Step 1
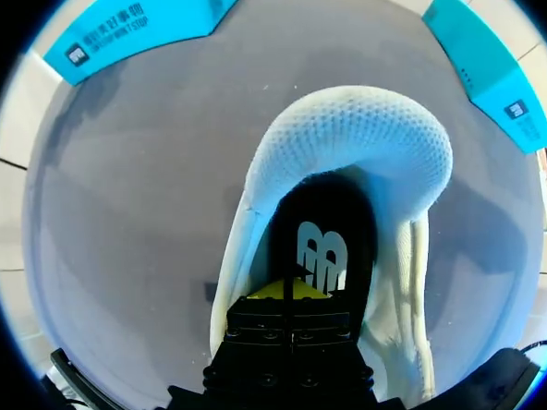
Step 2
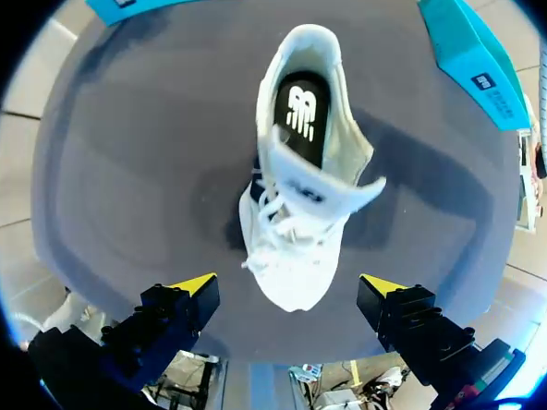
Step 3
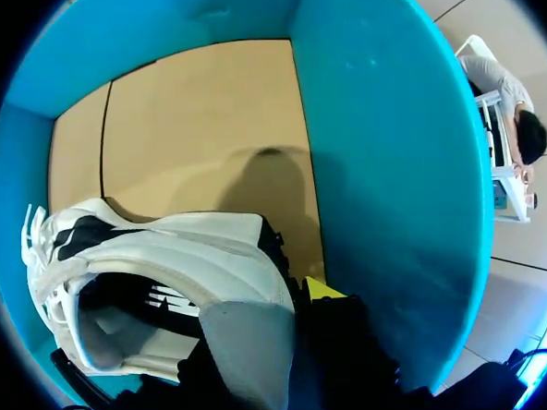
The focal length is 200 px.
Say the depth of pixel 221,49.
5.8 inches.
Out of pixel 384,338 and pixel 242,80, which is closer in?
Pixel 384,338.
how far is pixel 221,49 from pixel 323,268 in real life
9.4 inches.
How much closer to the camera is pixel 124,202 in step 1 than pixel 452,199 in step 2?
4.1 inches.
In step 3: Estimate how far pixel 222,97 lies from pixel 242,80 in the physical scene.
1.0 inches.
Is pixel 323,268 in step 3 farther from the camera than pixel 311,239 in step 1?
Yes.
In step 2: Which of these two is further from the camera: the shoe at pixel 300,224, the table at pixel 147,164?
The table.
